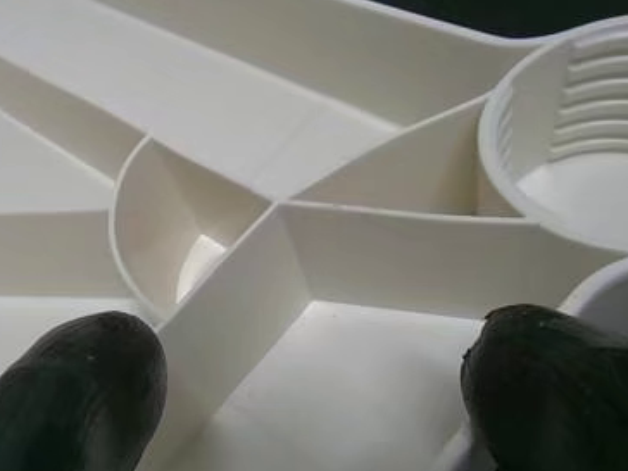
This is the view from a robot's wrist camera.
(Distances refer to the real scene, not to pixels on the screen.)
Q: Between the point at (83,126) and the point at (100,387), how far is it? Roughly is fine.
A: Approximately 13 cm.
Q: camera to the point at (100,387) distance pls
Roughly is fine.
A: Maybe 7 cm.
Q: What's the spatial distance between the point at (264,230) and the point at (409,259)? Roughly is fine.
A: About 3 cm, straight-line.
